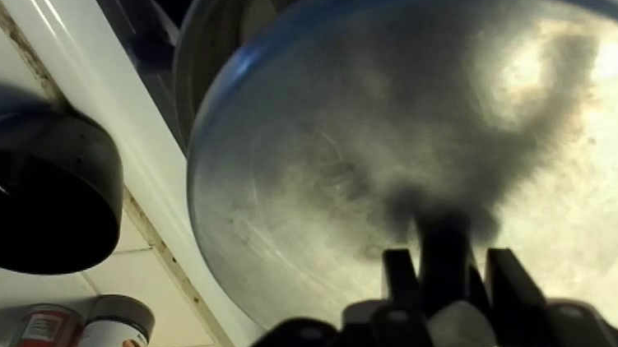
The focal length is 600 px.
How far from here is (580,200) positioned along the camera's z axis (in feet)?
0.52

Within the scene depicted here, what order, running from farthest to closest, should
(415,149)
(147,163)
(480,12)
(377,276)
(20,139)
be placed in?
1. (147,163)
2. (20,139)
3. (377,276)
4. (415,149)
5. (480,12)

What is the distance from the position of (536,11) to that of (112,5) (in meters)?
0.21

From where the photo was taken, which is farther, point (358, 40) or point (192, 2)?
point (192, 2)

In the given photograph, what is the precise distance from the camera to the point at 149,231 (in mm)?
385

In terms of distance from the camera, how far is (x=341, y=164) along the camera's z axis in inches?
6.34

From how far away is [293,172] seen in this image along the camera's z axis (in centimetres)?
16.5

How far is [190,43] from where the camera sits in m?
0.20

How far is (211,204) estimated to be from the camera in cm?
17.8

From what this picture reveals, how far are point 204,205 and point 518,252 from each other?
0.09m

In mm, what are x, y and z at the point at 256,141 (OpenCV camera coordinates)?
(-14, -8, 161)

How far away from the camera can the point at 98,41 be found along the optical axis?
0.30m

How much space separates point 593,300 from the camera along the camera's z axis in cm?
18.3

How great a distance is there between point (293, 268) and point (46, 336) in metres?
0.30

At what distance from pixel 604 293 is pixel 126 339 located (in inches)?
12.48

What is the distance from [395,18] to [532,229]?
0.07 metres

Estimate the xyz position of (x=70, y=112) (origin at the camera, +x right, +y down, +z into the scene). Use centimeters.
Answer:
(-12.5, -3.2, 32.8)

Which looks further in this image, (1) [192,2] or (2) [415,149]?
(1) [192,2]

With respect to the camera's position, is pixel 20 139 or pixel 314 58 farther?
pixel 20 139

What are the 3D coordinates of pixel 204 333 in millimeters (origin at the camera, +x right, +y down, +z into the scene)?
(-78, 120, 451)

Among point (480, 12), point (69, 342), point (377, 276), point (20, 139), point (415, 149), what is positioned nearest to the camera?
point (480, 12)

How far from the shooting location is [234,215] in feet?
0.58

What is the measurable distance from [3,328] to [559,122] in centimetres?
45.3
